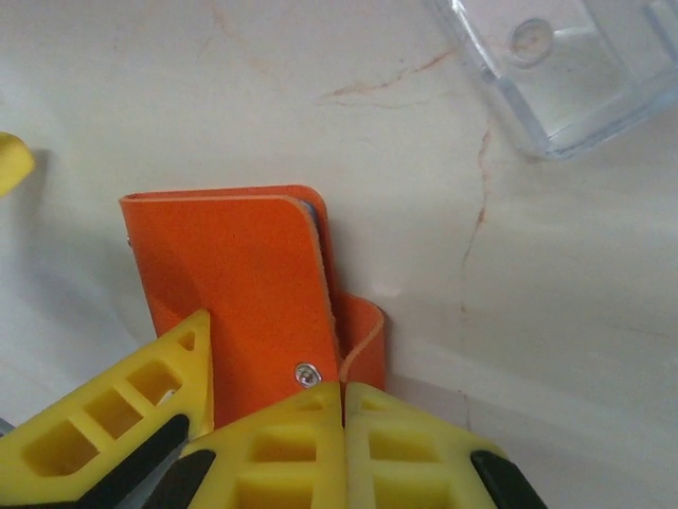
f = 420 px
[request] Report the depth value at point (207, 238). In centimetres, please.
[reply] 11.5 cm
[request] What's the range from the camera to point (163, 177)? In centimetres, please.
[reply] 13.3 cm
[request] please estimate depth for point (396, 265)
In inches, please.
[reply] 4.2 in
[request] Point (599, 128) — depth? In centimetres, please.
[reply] 7.7 cm
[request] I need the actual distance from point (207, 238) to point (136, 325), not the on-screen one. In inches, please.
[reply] 3.0 in
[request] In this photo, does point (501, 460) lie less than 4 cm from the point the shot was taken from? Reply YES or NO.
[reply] NO
